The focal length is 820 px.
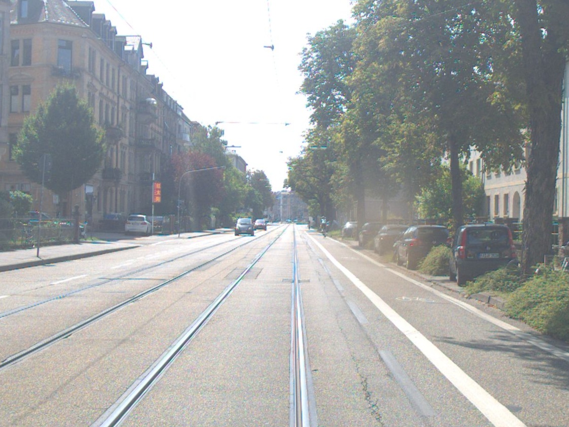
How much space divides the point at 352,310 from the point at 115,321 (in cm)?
421

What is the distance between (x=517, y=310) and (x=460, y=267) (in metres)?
7.07

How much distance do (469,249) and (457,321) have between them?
25.8ft

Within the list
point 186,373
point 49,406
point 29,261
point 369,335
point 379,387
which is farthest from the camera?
point 29,261

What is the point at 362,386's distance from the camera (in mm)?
7878

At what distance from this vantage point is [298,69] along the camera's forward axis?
5592cm

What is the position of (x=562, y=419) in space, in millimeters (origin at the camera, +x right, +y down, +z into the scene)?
(2253, 1595, 6648)

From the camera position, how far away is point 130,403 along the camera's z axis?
709 centimetres

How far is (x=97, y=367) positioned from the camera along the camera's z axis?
854 centimetres

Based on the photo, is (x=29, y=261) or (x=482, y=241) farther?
(x=29, y=261)

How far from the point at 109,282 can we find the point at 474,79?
11935 mm

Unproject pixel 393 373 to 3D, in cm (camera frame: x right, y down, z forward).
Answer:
(111, 156, 840)

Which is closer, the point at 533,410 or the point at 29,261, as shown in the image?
the point at 533,410

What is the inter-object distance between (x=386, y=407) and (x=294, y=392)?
103 cm

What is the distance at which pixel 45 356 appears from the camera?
921cm

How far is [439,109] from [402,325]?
13682 millimetres

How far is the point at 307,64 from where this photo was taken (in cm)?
5723

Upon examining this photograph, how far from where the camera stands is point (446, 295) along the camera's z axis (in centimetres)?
1832

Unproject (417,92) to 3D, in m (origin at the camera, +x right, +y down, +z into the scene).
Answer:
(4.08, -3.52, 25.18)

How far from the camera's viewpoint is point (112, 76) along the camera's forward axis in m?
76.5

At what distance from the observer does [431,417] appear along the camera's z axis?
660 cm

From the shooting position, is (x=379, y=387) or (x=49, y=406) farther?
(x=379, y=387)

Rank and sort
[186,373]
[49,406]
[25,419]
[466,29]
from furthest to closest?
1. [466,29]
2. [186,373]
3. [49,406]
4. [25,419]
